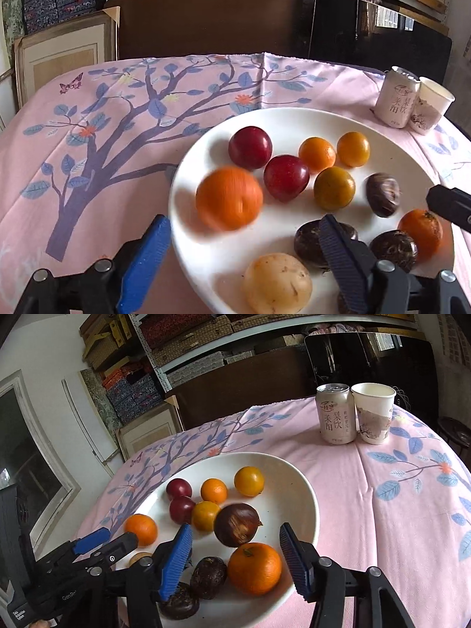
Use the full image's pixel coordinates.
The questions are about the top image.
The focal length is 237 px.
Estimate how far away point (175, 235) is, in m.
0.138
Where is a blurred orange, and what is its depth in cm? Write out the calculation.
Location: (230, 198)
Endpoints: (194, 203), (262, 193)
Apparent size = sqrt((262 - 194)^2 + (203 - 193)^2) = 69 px
Actual size: about 4.7 cm
Depth = focal length * actual size / apparent size = 237 * 4.7 / 69 = 16.1 cm
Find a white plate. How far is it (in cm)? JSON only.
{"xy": [205, 269], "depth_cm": 13.1}
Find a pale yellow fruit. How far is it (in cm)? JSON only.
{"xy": [276, 285], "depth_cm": 11.4}
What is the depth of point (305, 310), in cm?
13.0
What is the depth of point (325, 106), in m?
0.350
